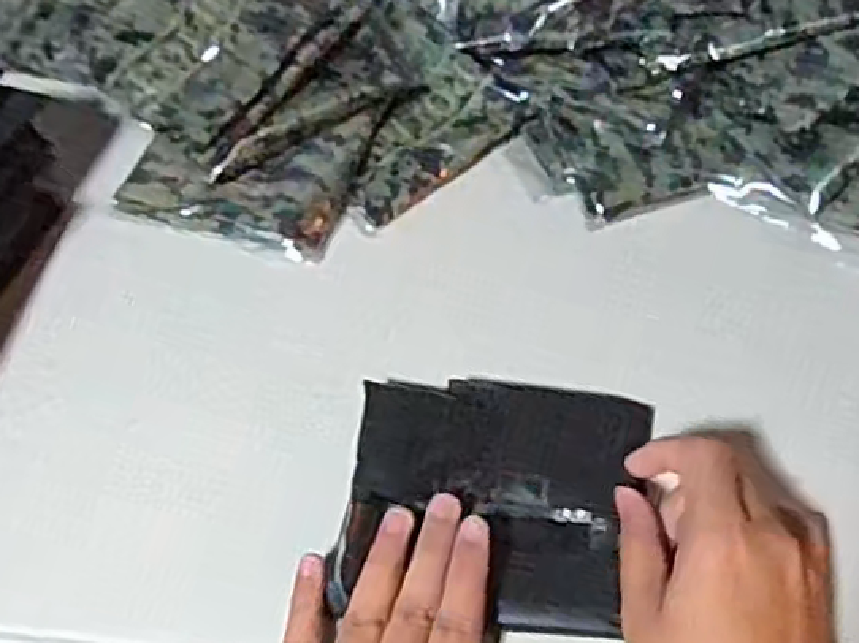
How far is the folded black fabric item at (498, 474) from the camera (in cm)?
44.0
